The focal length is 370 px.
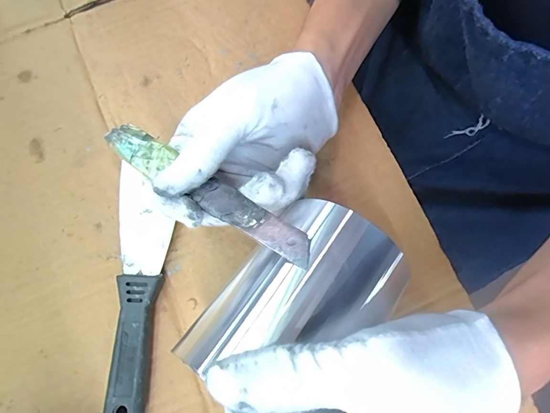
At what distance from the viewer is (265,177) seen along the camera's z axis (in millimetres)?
198

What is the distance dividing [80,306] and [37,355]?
0.043m

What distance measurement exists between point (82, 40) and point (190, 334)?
285mm

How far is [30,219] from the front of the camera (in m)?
0.287

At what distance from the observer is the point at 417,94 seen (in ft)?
1.216

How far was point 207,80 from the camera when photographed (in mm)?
313

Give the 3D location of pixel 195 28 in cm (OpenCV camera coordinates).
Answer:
(-7.1, -15.7, 32.4)

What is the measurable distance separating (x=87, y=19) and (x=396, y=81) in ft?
0.998

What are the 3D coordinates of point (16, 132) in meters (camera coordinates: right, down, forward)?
(-0.213, -0.061, 0.302)

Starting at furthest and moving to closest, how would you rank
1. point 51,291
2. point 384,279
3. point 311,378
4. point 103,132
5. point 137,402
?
point 103,132 > point 51,291 > point 137,402 > point 384,279 > point 311,378

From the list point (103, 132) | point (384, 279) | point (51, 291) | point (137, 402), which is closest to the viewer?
point (384, 279)

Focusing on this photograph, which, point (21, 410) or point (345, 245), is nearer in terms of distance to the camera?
point (345, 245)

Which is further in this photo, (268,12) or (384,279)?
(268,12)

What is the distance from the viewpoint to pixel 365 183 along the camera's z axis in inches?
11.43

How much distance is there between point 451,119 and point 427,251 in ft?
0.433

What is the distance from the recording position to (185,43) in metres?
0.321

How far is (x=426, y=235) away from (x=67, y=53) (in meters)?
0.341

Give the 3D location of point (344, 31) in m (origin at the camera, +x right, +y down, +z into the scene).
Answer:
(0.049, -0.123, 0.259)

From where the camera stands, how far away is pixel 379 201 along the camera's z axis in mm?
286

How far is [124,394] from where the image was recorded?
0.241 m

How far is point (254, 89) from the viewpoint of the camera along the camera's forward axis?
21.4 cm

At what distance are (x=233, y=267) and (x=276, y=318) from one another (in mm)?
93

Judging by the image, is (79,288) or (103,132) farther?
(103,132)
